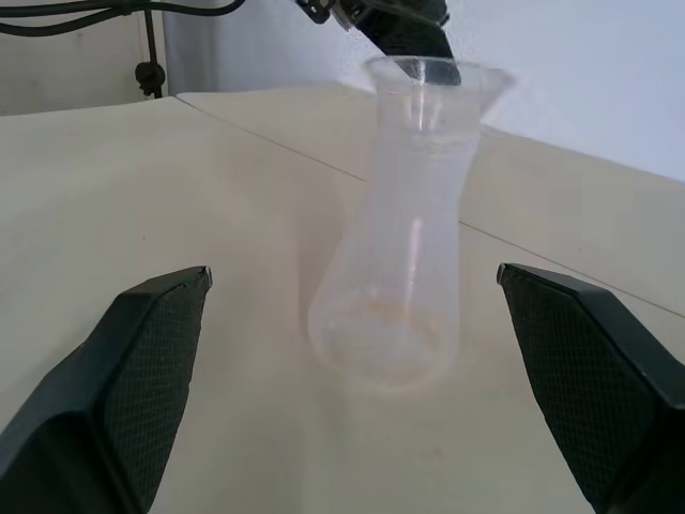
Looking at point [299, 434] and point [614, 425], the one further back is point [299, 434].
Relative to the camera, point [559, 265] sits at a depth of 31.8 cm.
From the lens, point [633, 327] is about 6.7 cm away.
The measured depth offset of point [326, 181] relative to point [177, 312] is 31.3 cm.
